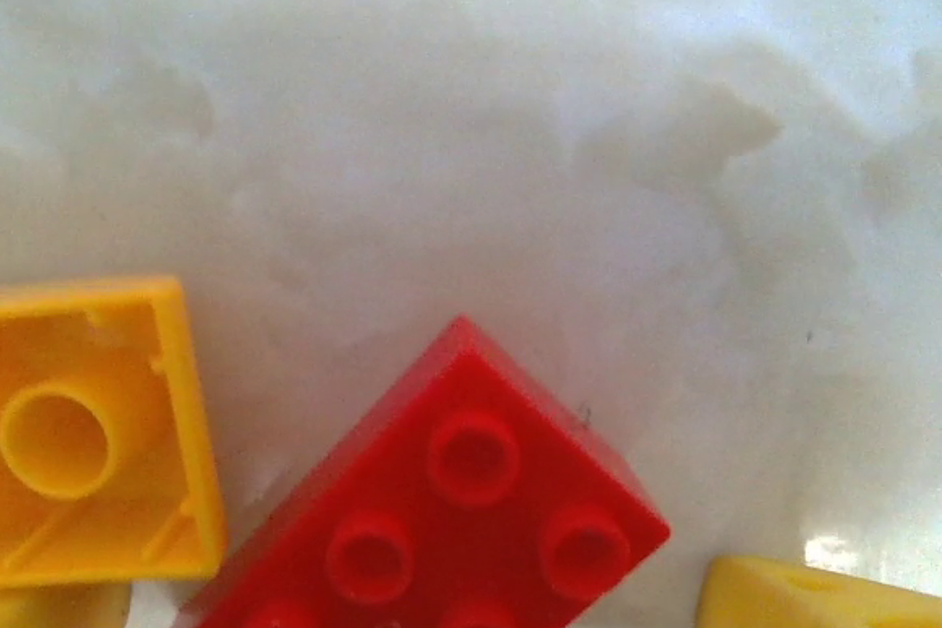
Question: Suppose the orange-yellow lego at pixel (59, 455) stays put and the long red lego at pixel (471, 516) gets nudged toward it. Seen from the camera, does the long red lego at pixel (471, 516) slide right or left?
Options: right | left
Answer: left

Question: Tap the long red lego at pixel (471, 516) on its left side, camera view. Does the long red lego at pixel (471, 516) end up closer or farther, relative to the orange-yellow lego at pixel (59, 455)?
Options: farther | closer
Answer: farther

